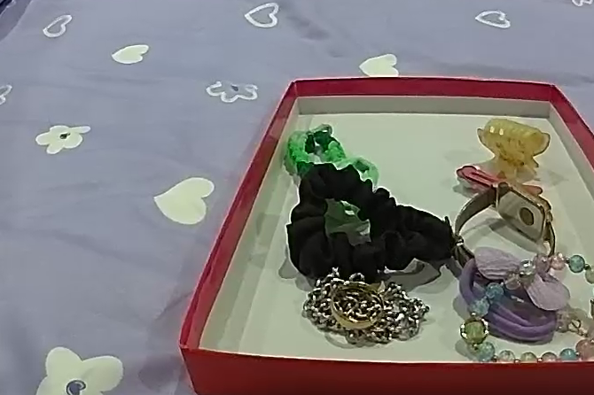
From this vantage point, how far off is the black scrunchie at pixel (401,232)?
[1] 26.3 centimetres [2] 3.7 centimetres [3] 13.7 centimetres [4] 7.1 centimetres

1

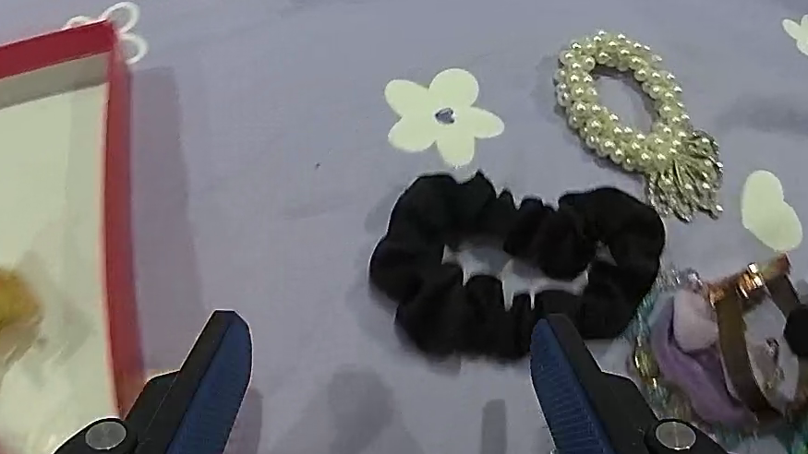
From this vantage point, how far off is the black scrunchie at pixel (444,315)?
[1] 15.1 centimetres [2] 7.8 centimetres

1

